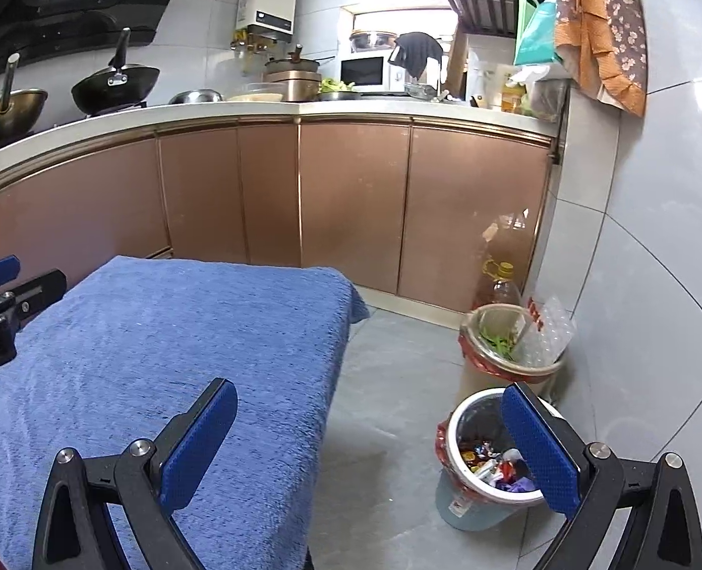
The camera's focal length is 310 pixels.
Prompt: Compute the depth of the point at (454, 337) in camera coordinates. (in inches)
Response: 43.7 in

Prompt: How far is the point at (492, 507) from where the picture was taken? (in inches)
Response: 15.3 in

Prompt: which one is more distant the point at (213, 303) or the point at (521, 266)
Response: the point at (521, 266)

Prompt: The point at (365, 341) and the point at (322, 251): which is further from the camera?
Response: the point at (322, 251)

Prompt: i need the depth for the point at (323, 489)
(in inches)
Response: 23.8 in

Prompt: In the actual world, the point at (322, 251) is how far from the point at (521, 266)? (in inches)
Response: 30.4 in

